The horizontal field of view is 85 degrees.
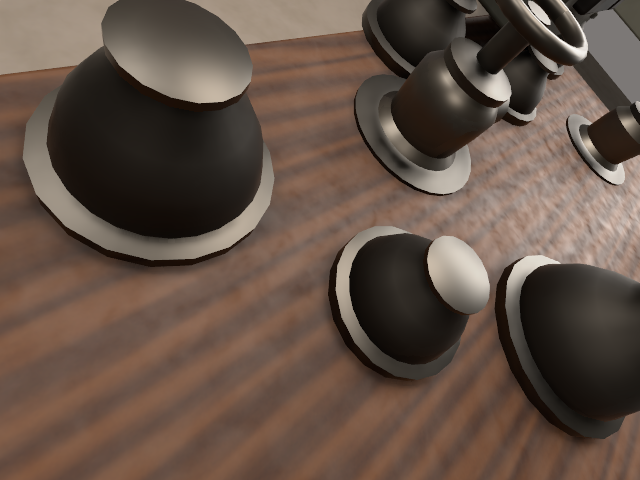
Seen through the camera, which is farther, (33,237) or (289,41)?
(289,41)

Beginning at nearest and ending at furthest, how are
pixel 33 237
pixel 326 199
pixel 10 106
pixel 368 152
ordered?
pixel 33 237
pixel 10 106
pixel 326 199
pixel 368 152

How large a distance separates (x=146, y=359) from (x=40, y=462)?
10.6 cm

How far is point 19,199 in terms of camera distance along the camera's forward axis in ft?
1.180

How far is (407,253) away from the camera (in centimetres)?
44.6

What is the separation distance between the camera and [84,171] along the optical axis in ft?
1.062

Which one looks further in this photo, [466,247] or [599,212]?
[599,212]

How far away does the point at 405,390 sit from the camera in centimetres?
47.2

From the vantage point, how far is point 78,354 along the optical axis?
0.331m

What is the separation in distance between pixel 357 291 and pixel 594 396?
0.409m

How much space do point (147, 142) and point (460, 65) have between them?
477mm

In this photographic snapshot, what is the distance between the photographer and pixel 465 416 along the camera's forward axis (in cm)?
49.9

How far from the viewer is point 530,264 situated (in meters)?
0.676

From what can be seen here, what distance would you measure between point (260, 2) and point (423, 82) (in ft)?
6.251

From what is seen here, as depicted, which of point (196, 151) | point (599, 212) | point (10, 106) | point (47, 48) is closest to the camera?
point (196, 151)

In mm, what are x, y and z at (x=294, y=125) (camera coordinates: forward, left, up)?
(576, 42, 187)

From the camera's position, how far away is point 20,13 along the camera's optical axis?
1353mm

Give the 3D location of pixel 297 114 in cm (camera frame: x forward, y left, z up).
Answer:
(58.9, 3.8, 21.0)

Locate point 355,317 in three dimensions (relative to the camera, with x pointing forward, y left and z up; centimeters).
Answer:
(45.3, -4.6, -10.0)

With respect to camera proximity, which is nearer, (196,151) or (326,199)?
(196,151)

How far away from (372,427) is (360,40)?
74.5cm

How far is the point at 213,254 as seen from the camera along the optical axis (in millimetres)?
414

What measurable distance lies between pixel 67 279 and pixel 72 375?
93mm
